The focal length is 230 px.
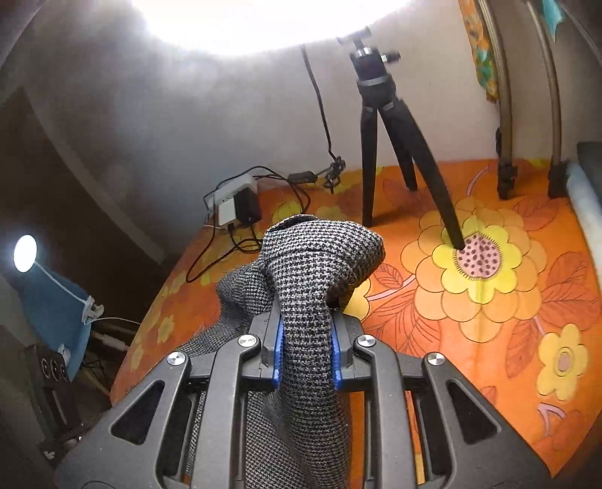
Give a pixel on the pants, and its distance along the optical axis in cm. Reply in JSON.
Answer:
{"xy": [320, 256], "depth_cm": 10.1}

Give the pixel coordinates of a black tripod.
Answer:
(395, 132)

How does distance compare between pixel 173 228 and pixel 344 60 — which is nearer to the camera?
pixel 344 60

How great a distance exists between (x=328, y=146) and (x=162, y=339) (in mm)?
407

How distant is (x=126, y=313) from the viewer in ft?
3.570

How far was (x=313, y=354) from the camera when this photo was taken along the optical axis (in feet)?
0.275

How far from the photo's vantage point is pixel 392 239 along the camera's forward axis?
22.9 cm

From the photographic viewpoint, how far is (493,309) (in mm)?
127

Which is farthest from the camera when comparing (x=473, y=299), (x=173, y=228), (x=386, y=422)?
(x=173, y=228)

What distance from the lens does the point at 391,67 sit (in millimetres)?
212

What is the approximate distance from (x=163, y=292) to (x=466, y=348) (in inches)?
19.68

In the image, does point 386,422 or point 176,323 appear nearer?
point 386,422

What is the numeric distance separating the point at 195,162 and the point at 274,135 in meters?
0.256

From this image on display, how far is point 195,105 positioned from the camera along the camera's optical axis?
362 millimetres

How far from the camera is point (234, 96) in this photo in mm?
322

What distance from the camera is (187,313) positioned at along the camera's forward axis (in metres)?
0.315

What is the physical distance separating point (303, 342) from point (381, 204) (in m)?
0.225

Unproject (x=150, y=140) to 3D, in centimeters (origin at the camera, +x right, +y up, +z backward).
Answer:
(-42.1, 27.0, -50.4)

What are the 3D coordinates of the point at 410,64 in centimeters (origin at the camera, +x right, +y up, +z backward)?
(13.0, 20.7, -19.7)
